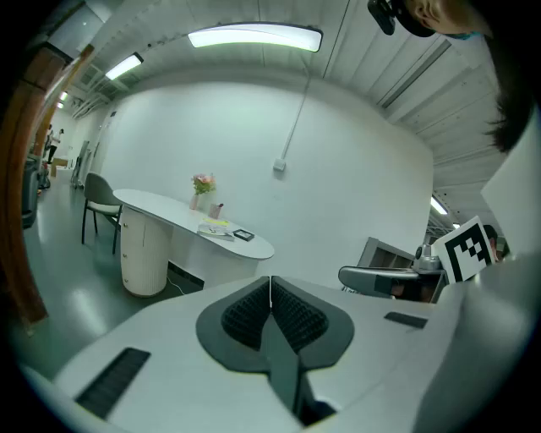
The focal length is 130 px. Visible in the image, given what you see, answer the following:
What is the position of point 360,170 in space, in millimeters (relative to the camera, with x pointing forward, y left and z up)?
(1044, -865, 434)

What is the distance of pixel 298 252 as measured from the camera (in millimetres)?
1079

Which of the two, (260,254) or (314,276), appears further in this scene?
(314,276)

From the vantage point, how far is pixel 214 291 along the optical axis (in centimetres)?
7.8

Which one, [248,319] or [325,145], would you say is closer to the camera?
[248,319]

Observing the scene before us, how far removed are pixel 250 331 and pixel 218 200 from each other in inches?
44.37

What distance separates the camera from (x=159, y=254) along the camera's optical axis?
2.498ft

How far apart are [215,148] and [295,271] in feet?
4.444

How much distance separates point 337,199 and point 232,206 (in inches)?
36.52

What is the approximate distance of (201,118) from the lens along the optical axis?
1071mm

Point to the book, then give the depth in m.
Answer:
[217, 230], 0.675 m

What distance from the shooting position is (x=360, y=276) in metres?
0.130

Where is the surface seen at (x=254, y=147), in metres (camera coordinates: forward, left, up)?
(1.063, 0.139, 0.609)

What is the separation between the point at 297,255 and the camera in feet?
3.546

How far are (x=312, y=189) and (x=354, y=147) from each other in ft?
2.119

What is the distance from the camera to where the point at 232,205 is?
1082 millimetres

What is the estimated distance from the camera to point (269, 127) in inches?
41.47
